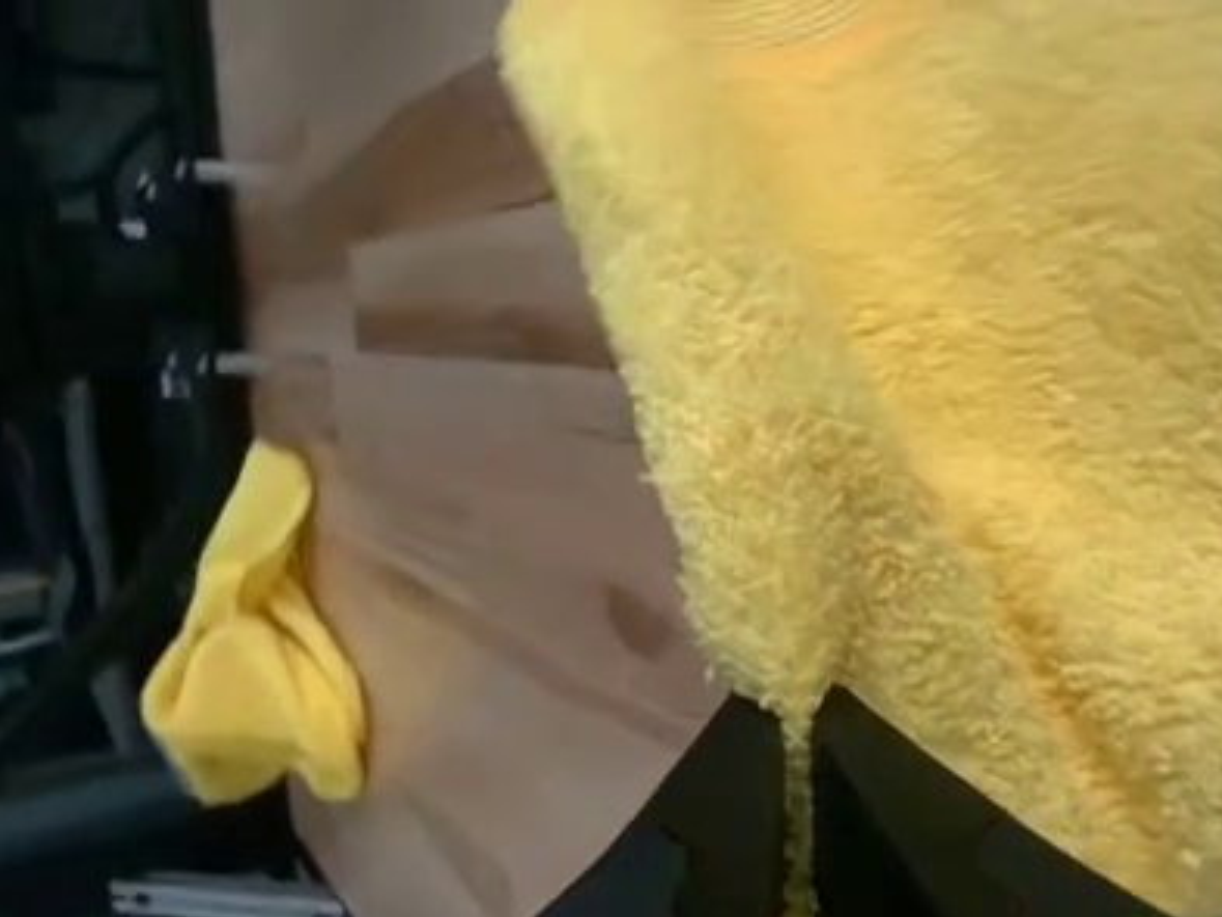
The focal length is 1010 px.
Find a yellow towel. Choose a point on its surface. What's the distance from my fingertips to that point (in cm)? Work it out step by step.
Where the fingertips would meet: at (799, 737), depth ≈ 10.9 cm
Yellow towel: at (253, 688), depth ≈ 48.9 cm
Ahead = object depth − fingertip depth = 48.9 − 10.9 = 38.0 cm
Right of the fingertips ≈ -22.8 cm
Down from the fingertips ≈ 4.1 cm
Straight-line distance = √(ahead² + right² + down²) = √(38.0² + (-22.8)² + 4.1²) = 44.5 cm
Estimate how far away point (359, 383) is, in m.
0.428
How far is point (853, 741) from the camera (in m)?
0.090
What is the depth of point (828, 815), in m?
0.086
